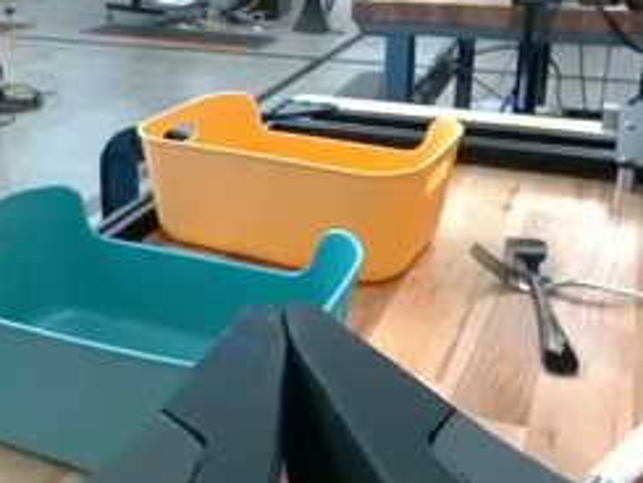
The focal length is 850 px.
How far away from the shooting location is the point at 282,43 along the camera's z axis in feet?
16.861

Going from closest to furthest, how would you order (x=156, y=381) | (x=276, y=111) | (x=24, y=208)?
1. (x=156, y=381)
2. (x=24, y=208)
3. (x=276, y=111)

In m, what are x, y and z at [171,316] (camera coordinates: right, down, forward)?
(-0.082, 0.040, 0.458)

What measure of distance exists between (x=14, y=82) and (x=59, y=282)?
4.349 meters

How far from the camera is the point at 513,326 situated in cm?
49.8

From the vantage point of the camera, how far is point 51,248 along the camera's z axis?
1.514 feet

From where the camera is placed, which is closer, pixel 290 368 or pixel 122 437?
pixel 290 368

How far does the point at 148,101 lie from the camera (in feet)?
13.853

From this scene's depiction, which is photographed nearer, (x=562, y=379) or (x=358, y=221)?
(x=562, y=379)

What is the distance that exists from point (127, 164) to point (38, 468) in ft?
1.166

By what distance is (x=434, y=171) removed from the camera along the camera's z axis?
1.759 feet

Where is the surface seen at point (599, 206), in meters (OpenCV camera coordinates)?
(0.207, -0.028, 0.675)

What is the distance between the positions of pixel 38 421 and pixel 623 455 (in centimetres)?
25.0

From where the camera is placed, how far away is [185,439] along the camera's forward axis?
0.224 feet

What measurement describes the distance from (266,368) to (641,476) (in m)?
0.342

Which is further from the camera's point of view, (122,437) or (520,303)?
(520,303)

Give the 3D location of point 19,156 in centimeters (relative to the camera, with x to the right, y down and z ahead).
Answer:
(-127.3, -35.8, 344.3)

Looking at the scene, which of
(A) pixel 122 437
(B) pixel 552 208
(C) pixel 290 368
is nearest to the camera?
(C) pixel 290 368

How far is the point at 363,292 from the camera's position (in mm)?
528

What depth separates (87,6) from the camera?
5.944 meters

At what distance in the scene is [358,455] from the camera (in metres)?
0.071

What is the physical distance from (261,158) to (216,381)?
44.9 centimetres
